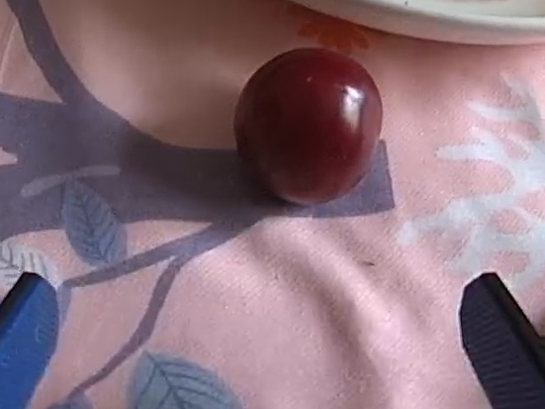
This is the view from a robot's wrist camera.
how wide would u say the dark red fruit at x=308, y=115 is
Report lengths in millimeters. roughly 37 millimeters
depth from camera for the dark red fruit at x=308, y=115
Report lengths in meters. Close to 0.148 meters.
